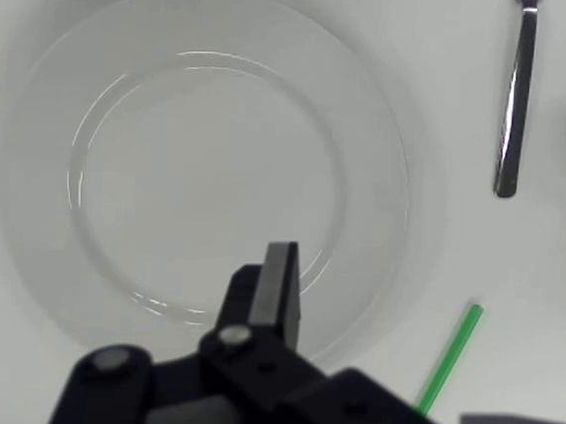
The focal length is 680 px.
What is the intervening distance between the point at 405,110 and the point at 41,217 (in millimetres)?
242

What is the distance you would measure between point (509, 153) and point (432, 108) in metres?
0.06

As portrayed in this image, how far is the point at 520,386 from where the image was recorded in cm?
48.2

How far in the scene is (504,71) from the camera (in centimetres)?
43.2

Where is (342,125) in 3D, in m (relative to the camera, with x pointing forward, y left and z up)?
(0.426, -0.038, 0.055)

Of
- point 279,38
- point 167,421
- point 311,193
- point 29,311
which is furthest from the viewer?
point 29,311

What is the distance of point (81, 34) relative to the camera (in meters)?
0.41

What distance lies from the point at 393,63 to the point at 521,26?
85 millimetres

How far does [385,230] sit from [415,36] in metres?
0.13

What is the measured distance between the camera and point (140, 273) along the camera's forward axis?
458mm

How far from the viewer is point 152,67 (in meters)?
0.42

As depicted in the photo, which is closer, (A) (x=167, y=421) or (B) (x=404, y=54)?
(A) (x=167, y=421)

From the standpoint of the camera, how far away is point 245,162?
0.44m

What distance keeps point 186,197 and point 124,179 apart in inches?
1.58

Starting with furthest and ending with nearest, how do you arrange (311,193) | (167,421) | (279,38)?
(311,193) > (279,38) > (167,421)

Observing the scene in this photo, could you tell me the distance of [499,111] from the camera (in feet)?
1.44

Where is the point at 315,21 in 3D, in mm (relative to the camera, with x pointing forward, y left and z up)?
(430, -21, 123)

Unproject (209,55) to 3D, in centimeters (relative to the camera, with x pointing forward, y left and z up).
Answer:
(42.2, 4.5, 9.8)

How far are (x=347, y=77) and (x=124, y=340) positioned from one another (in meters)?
0.22

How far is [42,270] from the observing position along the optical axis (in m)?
0.45

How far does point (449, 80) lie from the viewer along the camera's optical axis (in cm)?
43.5

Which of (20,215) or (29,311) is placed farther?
(29,311)
